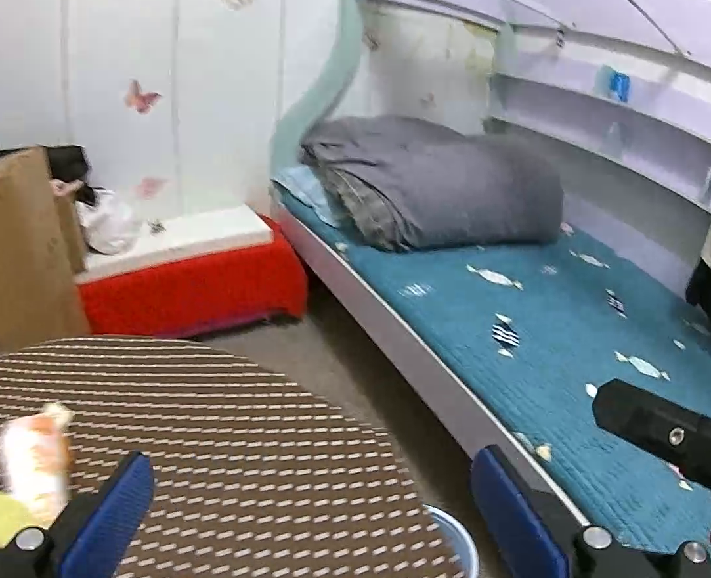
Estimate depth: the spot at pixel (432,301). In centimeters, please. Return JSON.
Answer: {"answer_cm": 98.9}
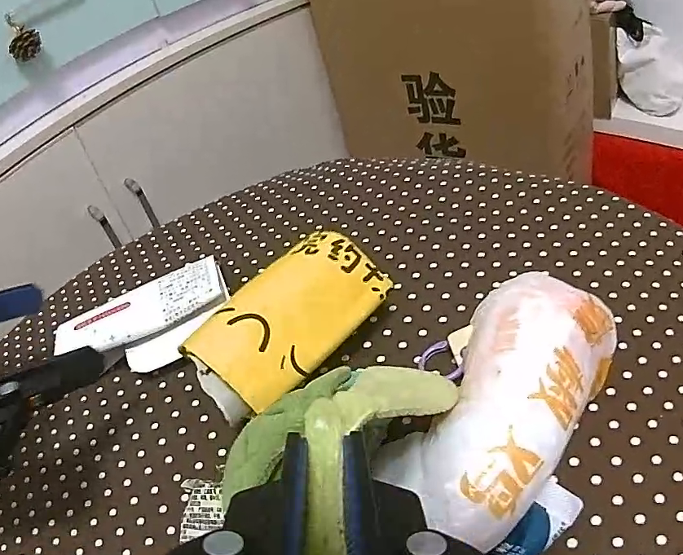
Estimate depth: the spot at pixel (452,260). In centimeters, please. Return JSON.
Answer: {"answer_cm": 26.6}
